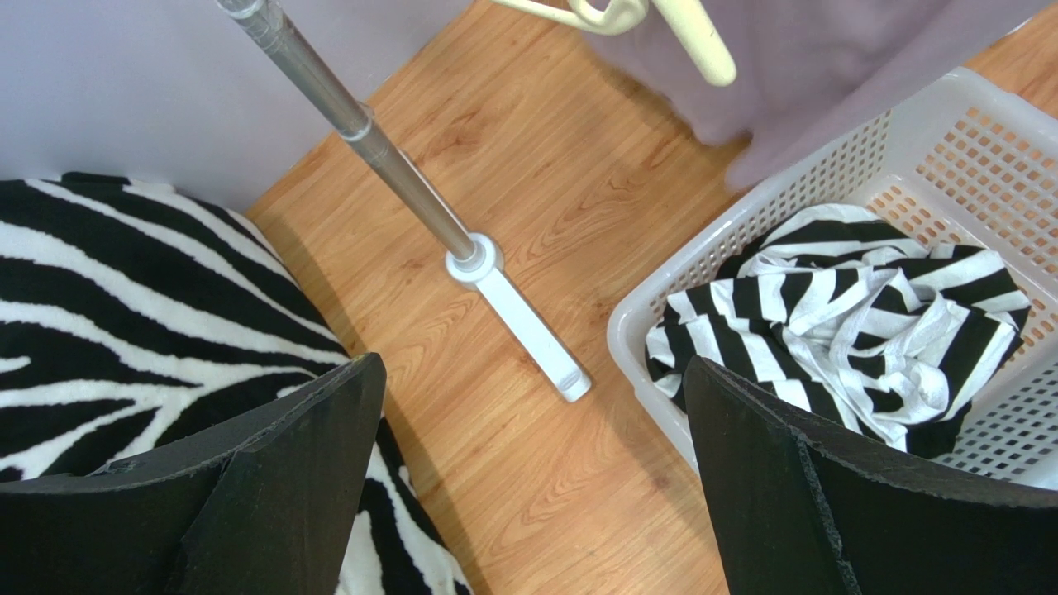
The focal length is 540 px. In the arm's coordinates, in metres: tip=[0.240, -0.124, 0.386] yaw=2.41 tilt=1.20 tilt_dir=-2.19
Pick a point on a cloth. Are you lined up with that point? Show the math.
Cloth: pixel (869, 321)
Where the gripper would land if it went straight down: (655, 441)
Offset right in the image ≈ 0.163 m
Offset up in the image ≈ 0.076 m
Image right, in the arm's axes = (cos(yaw), sin(yaw)) = (cos(2.41), sin(2.41)) = (-0.744, 0.668)
Image up, in the arm's axes = (-sin(yaw), cos(yaw)) = (-0.668, -0.744)
Move = offset right * image right + offset up * image up = 0.163 * (-0.744, 0.668) + 0.076 * (-0.668, -0.744) = (-0.172, 0.052) m
Target = tip + move = (0.240, -0.124) + (-0.172, 0.052) = (0.068, -0.072) m
Length of the move = sqrt((-0.172)^2 + 0.052^2) = 0.180 m
Lined up (within 0.02 m)? 0.180 >= 0.02, so no
